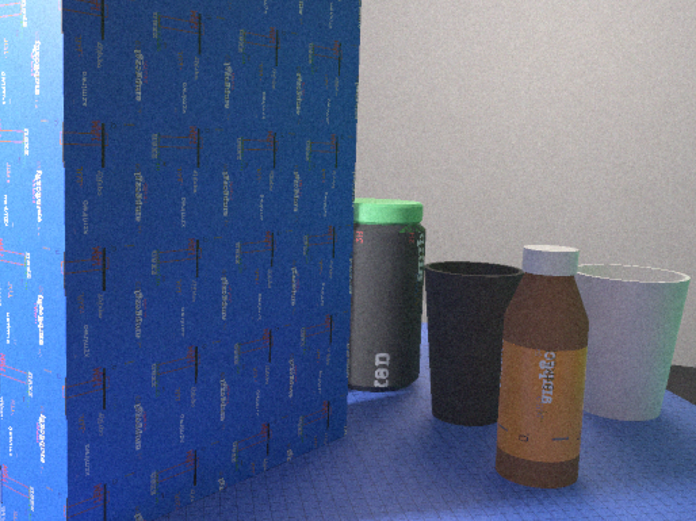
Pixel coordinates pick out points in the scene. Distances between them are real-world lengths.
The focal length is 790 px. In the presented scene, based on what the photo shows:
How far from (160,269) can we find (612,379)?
0.328 meters

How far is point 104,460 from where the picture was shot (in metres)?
0.355

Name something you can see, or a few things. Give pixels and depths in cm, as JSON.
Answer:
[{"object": "jar", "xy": [386, 295], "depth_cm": 57.6}, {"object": "cup", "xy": [630, 337], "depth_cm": 53.1}, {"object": "box", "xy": [167, 213], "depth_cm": 36.7}]

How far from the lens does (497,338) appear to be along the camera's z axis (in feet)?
1.687

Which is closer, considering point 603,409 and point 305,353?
point 305,353

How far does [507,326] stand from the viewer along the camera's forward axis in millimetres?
438

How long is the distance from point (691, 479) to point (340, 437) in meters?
0.205

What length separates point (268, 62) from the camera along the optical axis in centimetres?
40.8

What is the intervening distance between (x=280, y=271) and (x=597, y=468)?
216 mm

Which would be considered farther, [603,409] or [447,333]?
[603,409]

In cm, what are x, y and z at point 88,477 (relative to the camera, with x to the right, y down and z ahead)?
(-11.3, 9.4, 34.9)

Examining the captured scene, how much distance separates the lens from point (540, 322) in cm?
42.1

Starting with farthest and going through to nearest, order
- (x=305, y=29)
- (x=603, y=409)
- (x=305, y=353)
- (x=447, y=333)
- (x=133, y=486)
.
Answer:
(x=603, y=409) > (x=447, y=333) > (x=305, y=353) > (x=305, y=29) > (x=133, y=486)

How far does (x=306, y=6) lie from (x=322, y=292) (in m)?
0.161

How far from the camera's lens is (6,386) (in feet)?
1.196

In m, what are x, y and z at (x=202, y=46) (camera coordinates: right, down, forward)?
(-0.068, -0.100, 0.372)

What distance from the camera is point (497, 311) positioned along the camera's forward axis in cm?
50.9

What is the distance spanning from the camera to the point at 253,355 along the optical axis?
0.424 m
